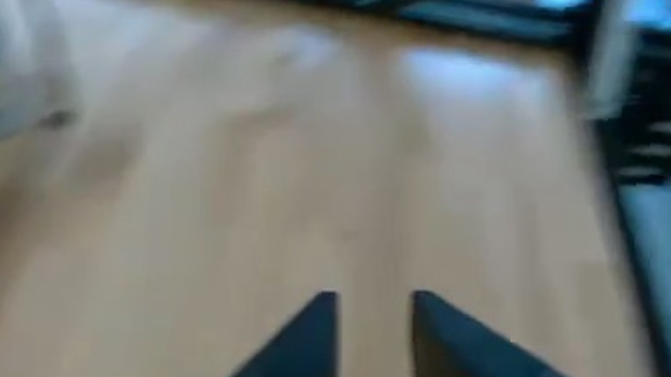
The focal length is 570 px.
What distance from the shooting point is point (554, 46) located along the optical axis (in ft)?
2.23

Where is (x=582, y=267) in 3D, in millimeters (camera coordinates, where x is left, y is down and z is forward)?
(-209, 68, 480)

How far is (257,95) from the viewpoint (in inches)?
21.61

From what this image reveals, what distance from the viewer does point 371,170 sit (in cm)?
51.0

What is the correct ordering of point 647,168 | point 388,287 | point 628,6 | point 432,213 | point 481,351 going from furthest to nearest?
point 647,168 → point 628,6 → point 432,213 → point 388,287 → point 481,351

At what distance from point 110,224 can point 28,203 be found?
67 mm

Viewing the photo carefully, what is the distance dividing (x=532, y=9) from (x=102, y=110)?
511 millimetres

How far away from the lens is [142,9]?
606mm

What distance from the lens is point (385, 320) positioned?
1.365 feet

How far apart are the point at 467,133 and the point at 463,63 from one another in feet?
0.37

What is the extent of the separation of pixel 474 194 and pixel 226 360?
0.27 m

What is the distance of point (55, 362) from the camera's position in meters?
0.36

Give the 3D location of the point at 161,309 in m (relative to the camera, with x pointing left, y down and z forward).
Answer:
(0.123, 0.086, 0.392)

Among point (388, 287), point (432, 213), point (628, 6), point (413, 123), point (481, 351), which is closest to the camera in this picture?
point (481, 351)

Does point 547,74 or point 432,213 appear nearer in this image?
point 432,213

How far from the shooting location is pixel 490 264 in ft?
1.52

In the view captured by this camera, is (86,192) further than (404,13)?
No

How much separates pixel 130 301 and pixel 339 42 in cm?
36.3

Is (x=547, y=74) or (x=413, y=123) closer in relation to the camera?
(x=413, y=123)

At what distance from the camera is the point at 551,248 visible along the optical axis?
48.7 cm

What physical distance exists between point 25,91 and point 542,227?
0.45 meters

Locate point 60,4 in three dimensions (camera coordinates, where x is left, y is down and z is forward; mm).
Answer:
(287, -192, 587)

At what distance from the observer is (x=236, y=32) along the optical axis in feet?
1.99
